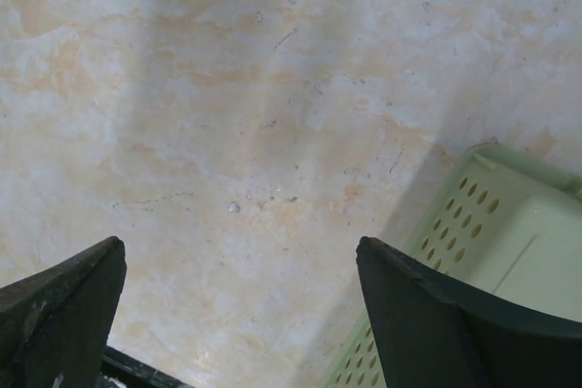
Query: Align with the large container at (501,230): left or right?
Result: right
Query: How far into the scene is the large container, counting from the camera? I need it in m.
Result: 0.180
